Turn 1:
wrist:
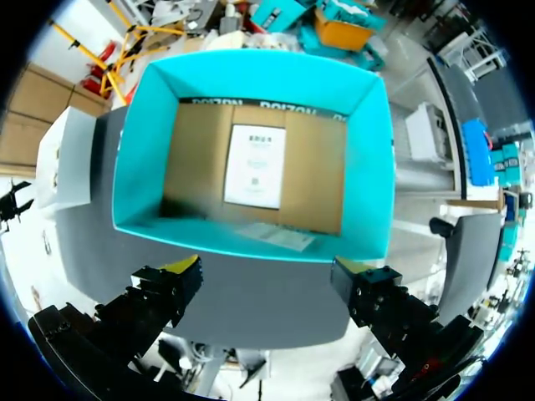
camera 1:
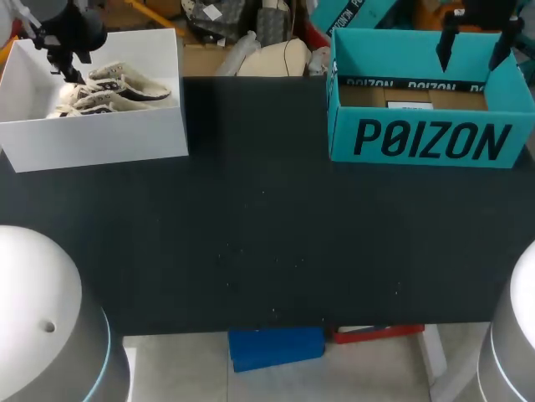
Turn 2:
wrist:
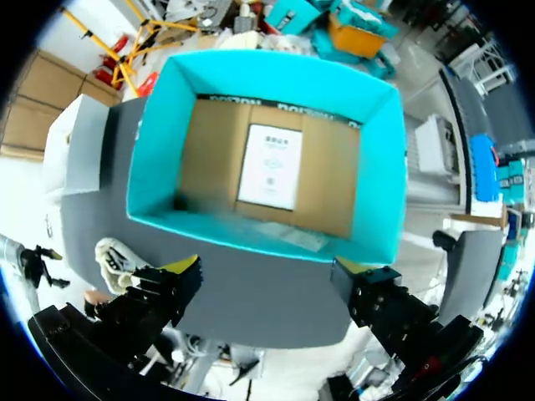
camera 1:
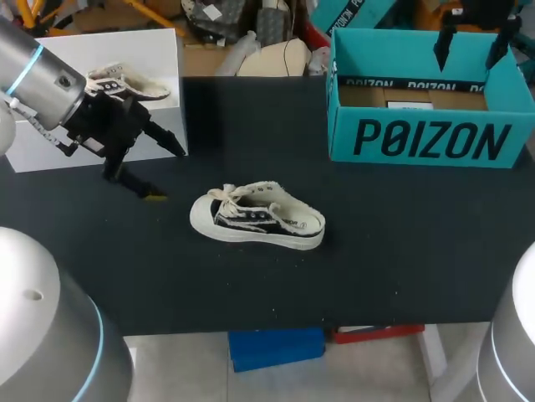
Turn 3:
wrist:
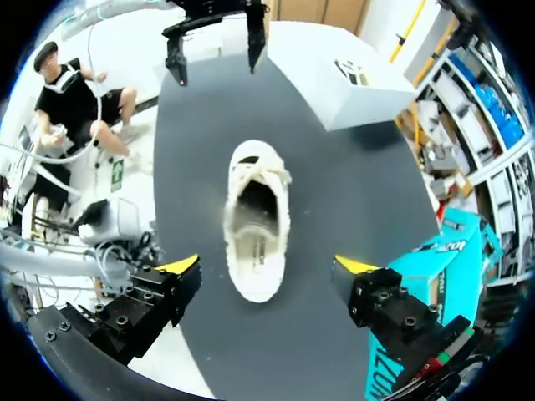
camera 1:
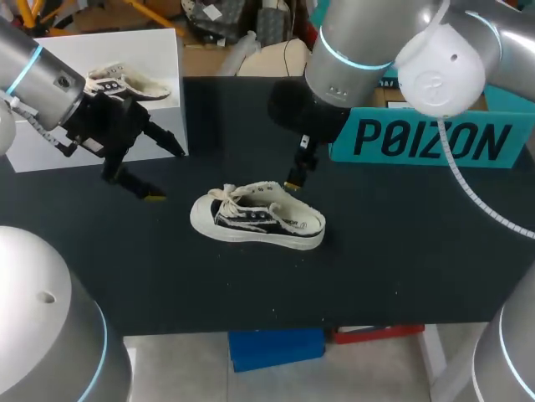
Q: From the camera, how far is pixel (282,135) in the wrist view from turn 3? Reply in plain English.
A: That's 0.362 m.
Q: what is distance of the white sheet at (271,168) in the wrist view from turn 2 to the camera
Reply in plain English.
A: Somewhere near 0.350 m.
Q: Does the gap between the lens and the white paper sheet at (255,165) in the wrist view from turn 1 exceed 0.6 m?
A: no
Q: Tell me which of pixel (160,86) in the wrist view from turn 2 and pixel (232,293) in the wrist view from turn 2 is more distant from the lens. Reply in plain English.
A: Pixel (232,293) in the wrist view from turn 2 is farther.
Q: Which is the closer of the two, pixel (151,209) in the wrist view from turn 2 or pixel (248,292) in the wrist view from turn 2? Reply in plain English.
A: That would be pixel (151,209) in the wrist view from turn 2.
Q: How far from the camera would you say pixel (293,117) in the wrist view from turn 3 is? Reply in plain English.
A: Close to 0.380 m.
